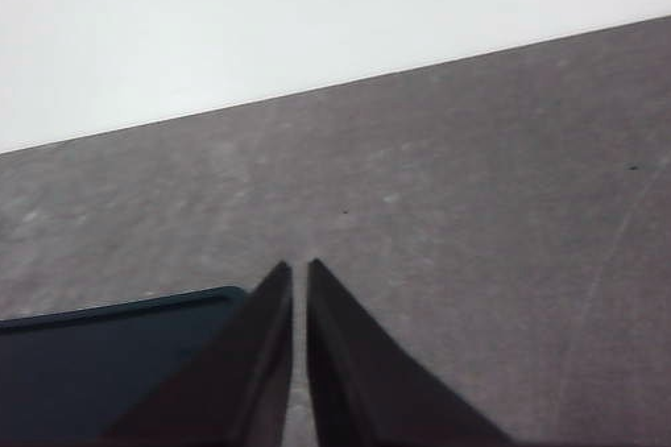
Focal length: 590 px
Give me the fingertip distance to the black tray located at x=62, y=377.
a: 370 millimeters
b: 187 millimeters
a
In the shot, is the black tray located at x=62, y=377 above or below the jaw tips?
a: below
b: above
a
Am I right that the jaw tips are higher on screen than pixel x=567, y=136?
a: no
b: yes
a
